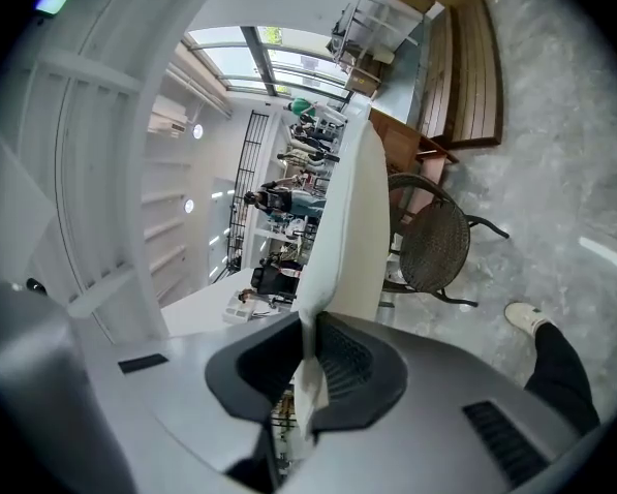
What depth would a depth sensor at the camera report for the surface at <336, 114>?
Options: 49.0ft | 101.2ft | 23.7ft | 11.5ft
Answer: 11.5ft
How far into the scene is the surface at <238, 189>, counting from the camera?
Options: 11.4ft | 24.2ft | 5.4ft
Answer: 24.2ft
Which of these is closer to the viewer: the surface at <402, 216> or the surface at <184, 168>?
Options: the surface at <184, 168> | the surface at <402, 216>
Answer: the surface at <402, 216>
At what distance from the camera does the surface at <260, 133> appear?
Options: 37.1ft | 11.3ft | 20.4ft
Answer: 20.4ft
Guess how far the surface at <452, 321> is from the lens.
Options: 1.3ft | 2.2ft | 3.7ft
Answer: 2.2ft
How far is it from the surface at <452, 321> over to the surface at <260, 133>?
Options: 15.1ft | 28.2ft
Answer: 28.2ft
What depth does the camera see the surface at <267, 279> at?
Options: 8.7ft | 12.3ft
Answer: 8.7ft
